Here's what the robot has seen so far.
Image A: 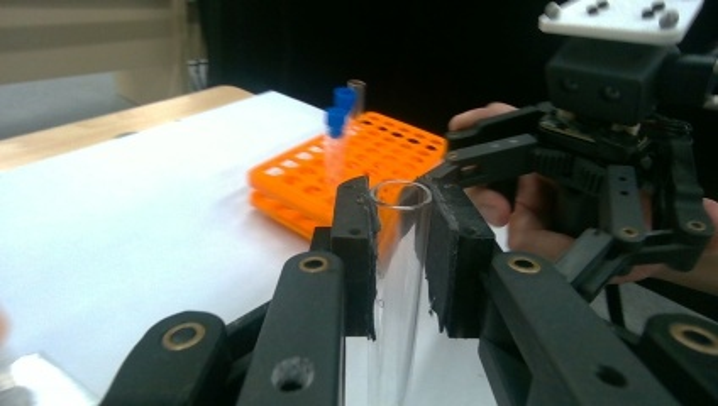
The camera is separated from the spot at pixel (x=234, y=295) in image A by 0.28 m.
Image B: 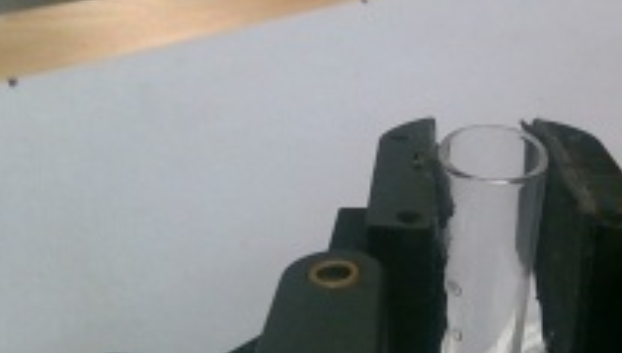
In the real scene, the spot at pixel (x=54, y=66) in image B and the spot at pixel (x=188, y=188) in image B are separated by 0.15 m, point to point.
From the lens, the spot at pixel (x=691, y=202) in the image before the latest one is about 0.14 m away.
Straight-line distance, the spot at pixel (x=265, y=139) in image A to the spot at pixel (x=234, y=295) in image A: 0.26 m.
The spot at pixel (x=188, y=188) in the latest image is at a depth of 0.28 m.
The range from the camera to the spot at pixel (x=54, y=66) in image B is 0.38 m.
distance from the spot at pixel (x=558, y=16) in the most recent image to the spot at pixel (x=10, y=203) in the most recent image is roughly 0.32 m
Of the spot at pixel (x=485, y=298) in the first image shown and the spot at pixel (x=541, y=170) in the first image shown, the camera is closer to the spot at pixel (x=485, y=298) in the first image shown.
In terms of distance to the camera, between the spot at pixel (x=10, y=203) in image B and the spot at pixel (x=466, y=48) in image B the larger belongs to the spot at pixel (x=466, y=48) in image B.
